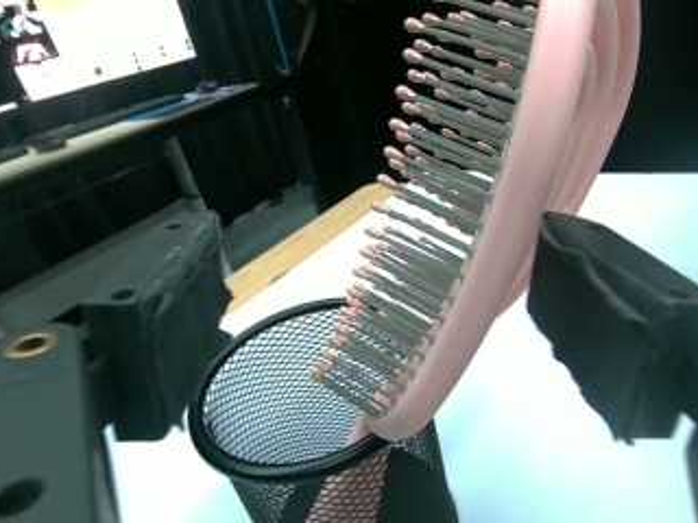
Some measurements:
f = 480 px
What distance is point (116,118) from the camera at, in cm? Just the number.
137.7
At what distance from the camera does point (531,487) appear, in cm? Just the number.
21.9
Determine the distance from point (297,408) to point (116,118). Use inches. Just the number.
55.8
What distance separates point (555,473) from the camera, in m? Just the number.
0.222
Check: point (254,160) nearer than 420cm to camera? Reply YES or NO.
YES
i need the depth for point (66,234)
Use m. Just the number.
1.628
